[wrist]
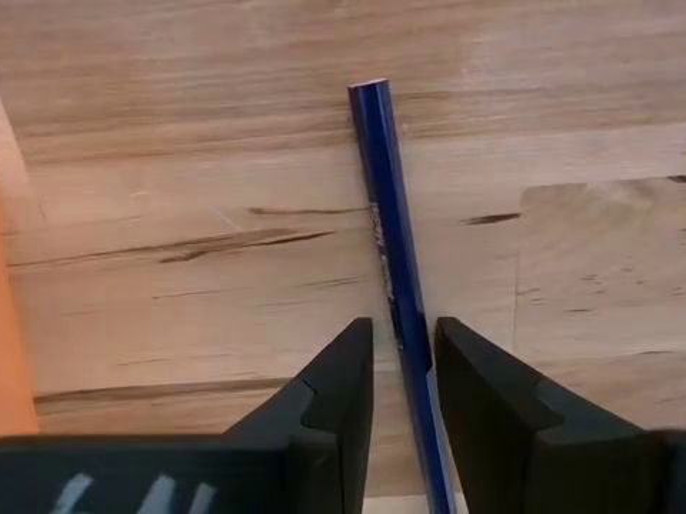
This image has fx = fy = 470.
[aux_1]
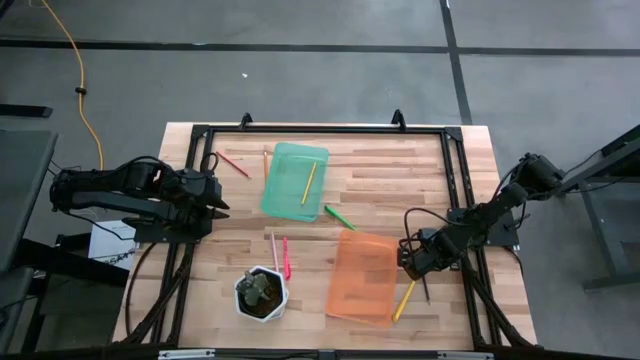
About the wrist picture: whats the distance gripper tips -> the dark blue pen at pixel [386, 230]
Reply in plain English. The gap is 2.8 cm.
